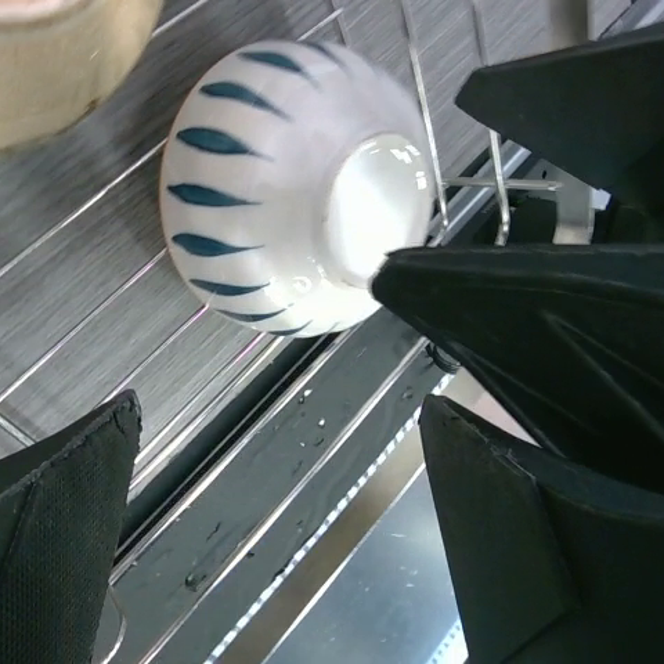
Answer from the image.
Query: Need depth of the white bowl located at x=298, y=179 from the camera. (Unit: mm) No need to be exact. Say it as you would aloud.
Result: one hundred sixty-nine millimetres
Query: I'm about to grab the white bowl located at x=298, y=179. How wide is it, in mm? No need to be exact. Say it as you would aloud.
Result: ninety-seven millimetres
